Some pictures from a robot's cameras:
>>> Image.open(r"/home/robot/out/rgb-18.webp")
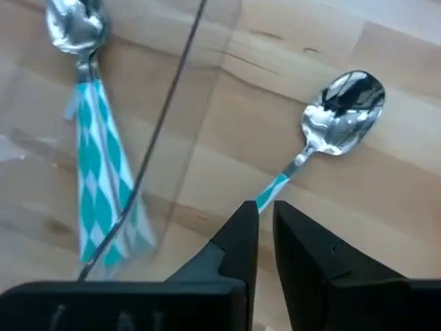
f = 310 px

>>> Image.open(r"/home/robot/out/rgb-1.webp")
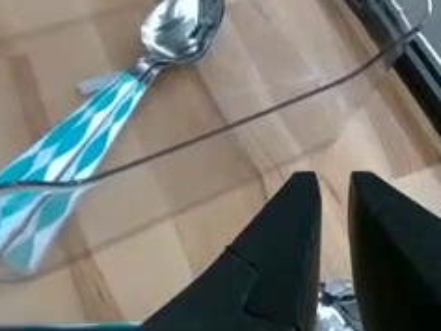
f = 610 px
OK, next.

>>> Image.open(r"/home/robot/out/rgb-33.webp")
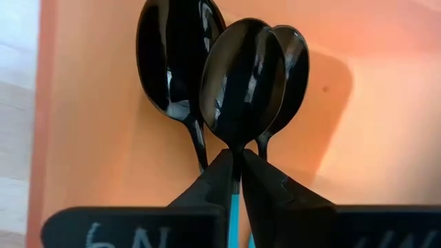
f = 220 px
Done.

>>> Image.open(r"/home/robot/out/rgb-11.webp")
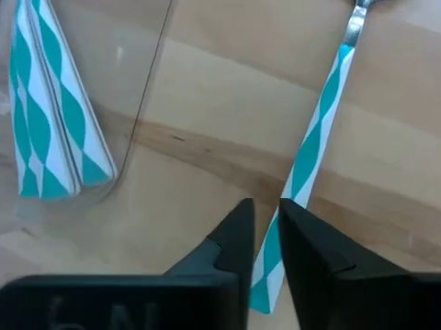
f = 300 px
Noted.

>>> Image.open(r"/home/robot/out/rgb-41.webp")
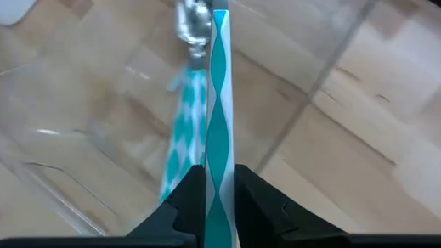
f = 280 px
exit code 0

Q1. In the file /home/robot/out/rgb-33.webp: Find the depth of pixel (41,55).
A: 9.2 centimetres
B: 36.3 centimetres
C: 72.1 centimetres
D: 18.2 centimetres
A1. A

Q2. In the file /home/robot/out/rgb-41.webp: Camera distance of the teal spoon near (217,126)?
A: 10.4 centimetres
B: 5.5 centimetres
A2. A

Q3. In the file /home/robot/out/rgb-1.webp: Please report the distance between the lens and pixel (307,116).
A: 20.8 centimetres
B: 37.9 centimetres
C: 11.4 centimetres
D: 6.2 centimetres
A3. B

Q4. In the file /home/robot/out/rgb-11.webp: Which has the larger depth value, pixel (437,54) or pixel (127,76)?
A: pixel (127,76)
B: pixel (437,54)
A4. A

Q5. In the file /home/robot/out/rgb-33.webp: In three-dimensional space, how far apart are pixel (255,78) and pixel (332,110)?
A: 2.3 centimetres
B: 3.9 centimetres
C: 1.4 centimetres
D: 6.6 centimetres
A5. D

